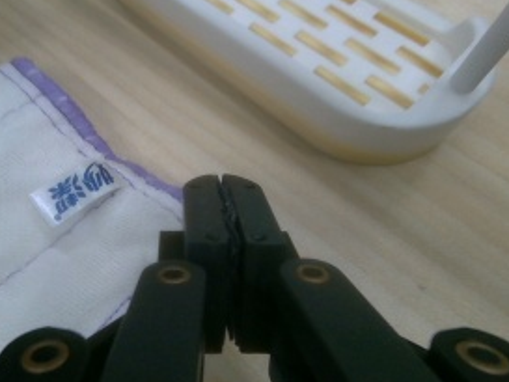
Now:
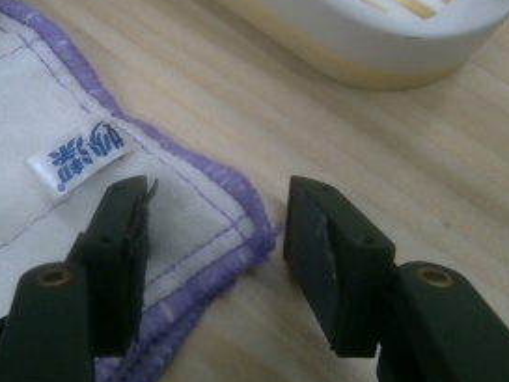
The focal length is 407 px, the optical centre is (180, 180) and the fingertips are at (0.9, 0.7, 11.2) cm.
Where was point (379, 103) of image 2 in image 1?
[364, 176]
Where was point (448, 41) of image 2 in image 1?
[419, 131]
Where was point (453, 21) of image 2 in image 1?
[424, 114]
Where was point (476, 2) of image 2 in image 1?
[442, 99]
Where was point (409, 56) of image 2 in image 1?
[387, 141]
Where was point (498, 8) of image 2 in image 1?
[460, 105]
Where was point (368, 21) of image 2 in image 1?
[349, 112]
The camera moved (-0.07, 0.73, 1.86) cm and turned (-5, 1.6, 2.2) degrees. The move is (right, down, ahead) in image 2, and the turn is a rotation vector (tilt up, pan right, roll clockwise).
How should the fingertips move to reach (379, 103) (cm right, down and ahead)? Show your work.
Match in image 1: (364, 176)
Lens distortion: small
Without the rotation = (364, 176) rotated by (5, -1.6, -2.2) degrees = (350, 134)
Shift in y = 134 − 103 = 31 px
Pixels from centre = 134 − 180 = -46 px
Depth = (focal length × move down − pixels from centre × move ahead) ÷ shift = (407 × 0.73 − (-46) × 1.86) ÷ 31 = (297.11 − (-85.56)) ÷ 31 = 382.67 ÷ 31 = 12.3 cm
Right of the camera = (x − centre x) × depth ÷ focal length = (379 − 180) × 12.3 ÷ 407 = 6.0 cm
Down from the camera = (y − centre y) × depth ÷ focal length = (103 − 180) × 12.3 ÷ 407 = -2.3 cm
Offset = (right, down, depth) − fingertips = (6.0, -2.3, 12.3) − (0.9, 0.7, 11.2) = (5.1, -3.0, 1.1) cm
Between the fingers? no
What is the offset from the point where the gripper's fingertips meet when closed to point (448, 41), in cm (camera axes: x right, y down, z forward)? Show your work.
Match in image 1: (419, 131)
Lens distortion: small
Without the rotation = (419, 131) rotated by (5, -1.6, -2.2) degrees = (405, 87)
Shift in y = 87 − 41 = 46 px
Pixels from centre = 87 − 180 = -93 px
Depth = (focal length × move down − pixels from centre × move ahead) ÷ shift = (407 × 0.73 − (-93) × 1.86) ÷ 46 = (297.11 − (-172.98)) ÷ 46 = 470.09 ÷ 46 = 10.2 cm
Right of the camera = (x − centre x) × depth ÷ focal length = (448 − 180) × 10.2 ÷ 407 = 6.7 cm
Down from the camera = (y − centre y) × depth ÷ focal length = (41 − 180) × 10.2 ÷ 407 = -3.5 cm
Offset = (right, down, depth) − fingertips = (6.7, -3.5, 10.2) − (0.9, 0.7, 11.2) = (5.8, -4.2, -1.0) cm
Between the fingers? no
